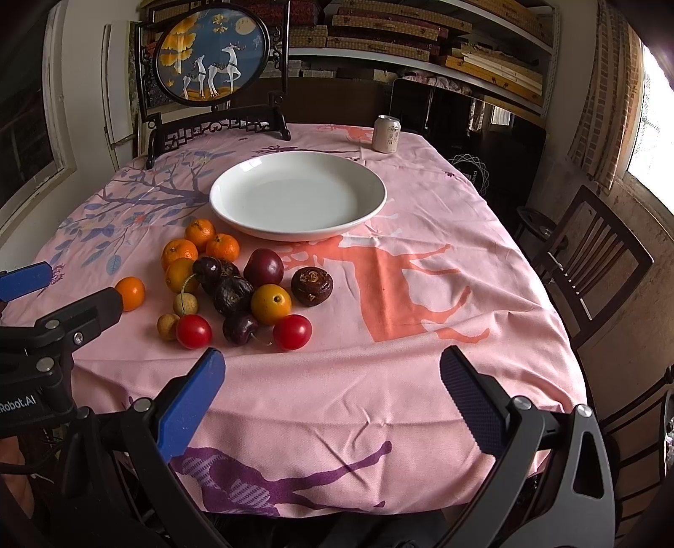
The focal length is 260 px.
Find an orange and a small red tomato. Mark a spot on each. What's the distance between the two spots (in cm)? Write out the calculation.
Orange: pixel (132, 290), depth ~ 20.7 cm
Small red tomato: pixel (293, 330), depth ~ 20.2 cm
Offset in the image plane ~ 17.7 cm
Depth offset = 20.7 - 20.2 = 0.5 cm
Total distance = sqrt(offset in the image plane**2 + depth offset**2) = sqrt(17.7**2 + 0.5**2) = 17.7 cm
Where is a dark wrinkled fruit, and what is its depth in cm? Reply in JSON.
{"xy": [312, 284], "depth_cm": 24.2}
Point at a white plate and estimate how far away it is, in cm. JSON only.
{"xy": [282, 197], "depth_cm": 37.6}
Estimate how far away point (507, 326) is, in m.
0.224
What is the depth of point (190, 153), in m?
0.528
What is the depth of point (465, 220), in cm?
36.9
